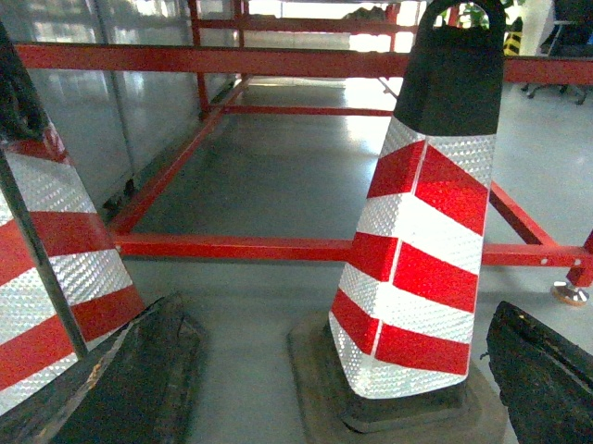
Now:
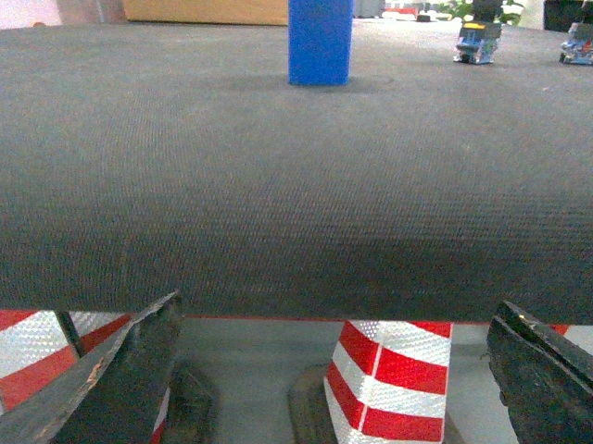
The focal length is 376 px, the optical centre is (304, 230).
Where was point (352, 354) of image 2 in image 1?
[364, 268]
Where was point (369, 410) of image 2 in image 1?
[384, 327]
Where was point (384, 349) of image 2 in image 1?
[404, 244]
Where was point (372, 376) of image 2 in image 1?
[389, 281]
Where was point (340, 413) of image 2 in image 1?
[348, 342]
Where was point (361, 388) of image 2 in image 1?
[376, 301]
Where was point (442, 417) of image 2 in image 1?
[468, 343]
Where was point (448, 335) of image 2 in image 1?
[481, 231]
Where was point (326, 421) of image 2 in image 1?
[332, 362]
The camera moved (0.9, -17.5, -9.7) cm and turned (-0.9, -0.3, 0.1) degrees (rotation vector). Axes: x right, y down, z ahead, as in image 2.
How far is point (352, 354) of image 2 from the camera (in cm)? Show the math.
In image 1: (364, 268)
Lens distortion: small
Without the rotation = (364, 268) rotated by (0.9, 0.3, -0.1) degrees = (366, 262)
Parallax in y = 262 − 354 = -92 px
Pixels from centre = 262 − 230 = 32 px
Depth = (focal length × move down − pixels from centre × move ahead) ÷ parallax = (376 × (-17.5) − 32 × (-9.7)) ÷ (-92) = (-6580 − (-310.4)) ÷ (-92) = -6269.6 ÷ (-92) = 68.1 cm
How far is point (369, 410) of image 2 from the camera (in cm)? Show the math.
In image 1: (384, 327)
Lens distortion: small
Without the rotation = (384, 327) rotated by (0.9, 0.3, -0.1) degrees = (386, 321)
Parallax in y = 321 − 410 = -89 px
Pixels from centre = 321 − 230 = 91 px
Depth = (focal length × move down − pixels from centre × move ahead) ÷ parallax = (376 × (-17.5) − 91 × (-9.7)) ÷ (-89) = (-6580 − (-882.7)) ÷ (-89) = -5697.3 ÷ (-89) = 64.0 cm
